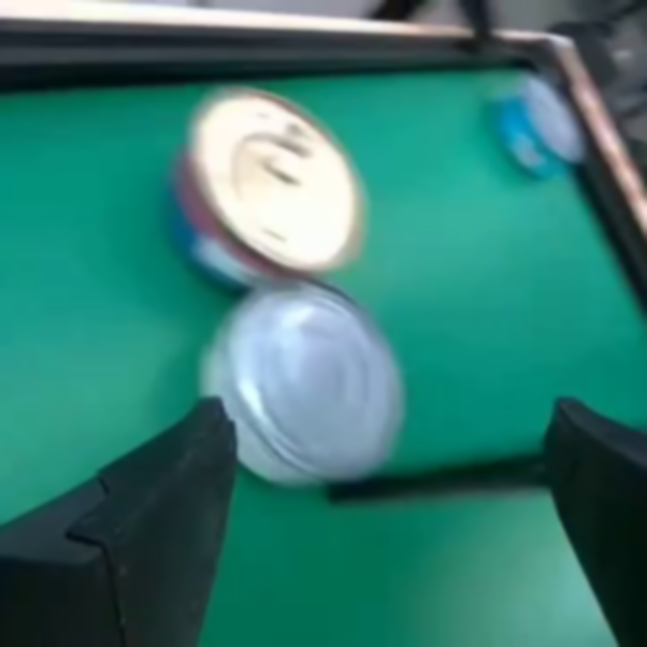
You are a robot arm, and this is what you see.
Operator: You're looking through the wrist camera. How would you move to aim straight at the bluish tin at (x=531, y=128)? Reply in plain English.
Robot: It needs 6.0 inches to the right and 1.9 inches up.
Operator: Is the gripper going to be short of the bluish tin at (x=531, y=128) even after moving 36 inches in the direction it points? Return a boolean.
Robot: false
